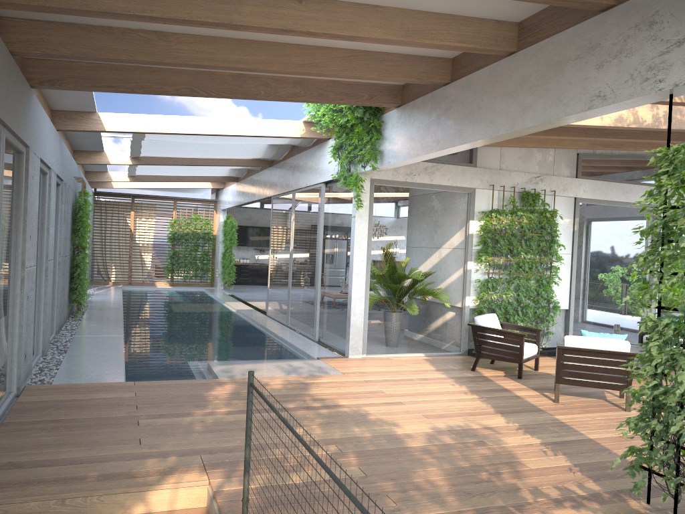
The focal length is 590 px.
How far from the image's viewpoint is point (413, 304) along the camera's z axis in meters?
9.12

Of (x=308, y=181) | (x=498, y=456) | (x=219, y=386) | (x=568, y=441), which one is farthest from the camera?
(x=308, y=181)

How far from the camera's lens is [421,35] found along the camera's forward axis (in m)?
4.91

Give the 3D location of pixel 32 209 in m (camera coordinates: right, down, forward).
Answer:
(-3.28, -0.50, 6.28)

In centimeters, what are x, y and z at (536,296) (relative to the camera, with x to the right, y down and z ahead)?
(317, 64, 970)

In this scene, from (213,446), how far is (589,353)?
414 centimetres

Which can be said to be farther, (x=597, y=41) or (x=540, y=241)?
(x=540, y=241)

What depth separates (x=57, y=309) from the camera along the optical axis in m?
9.50

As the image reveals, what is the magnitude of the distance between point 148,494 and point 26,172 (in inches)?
145

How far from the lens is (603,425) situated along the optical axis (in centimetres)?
580

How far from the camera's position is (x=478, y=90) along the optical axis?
5.76 m

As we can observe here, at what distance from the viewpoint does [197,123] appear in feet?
29.8

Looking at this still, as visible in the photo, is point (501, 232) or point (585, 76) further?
point (501, 232)

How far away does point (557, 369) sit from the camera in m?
6.62

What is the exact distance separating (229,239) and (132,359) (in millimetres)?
11136

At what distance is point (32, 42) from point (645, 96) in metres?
4.73

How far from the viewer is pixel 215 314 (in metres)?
13.9

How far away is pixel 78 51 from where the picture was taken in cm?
504

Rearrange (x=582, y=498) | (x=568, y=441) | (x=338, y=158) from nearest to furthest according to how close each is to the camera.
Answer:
(x=582, y=498)
(x=568, y=441)
(x=338, y=158)

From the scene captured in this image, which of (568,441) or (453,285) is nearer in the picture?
(568,441)

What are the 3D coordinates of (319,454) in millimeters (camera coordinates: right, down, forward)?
(-179, 1535, 4607)

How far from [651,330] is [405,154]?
157 inches

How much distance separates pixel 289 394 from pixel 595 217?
6.66 meters
